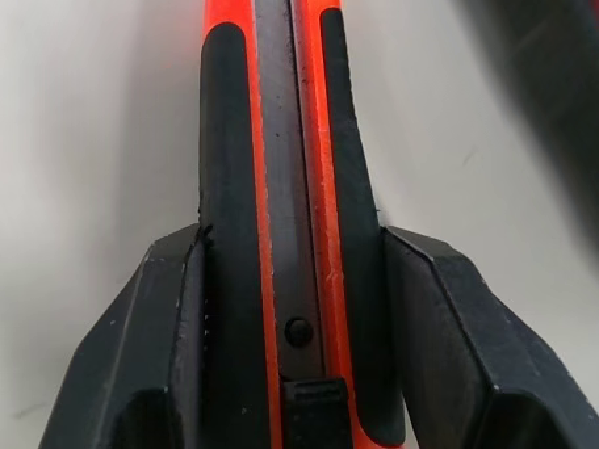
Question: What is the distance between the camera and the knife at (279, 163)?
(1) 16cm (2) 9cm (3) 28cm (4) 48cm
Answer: 2

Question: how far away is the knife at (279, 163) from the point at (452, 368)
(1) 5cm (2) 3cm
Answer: 1

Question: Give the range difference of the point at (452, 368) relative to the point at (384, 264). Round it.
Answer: -2cm

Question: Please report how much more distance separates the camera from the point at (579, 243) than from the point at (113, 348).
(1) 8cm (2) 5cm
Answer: 2

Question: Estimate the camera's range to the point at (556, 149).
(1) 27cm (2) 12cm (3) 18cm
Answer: 2

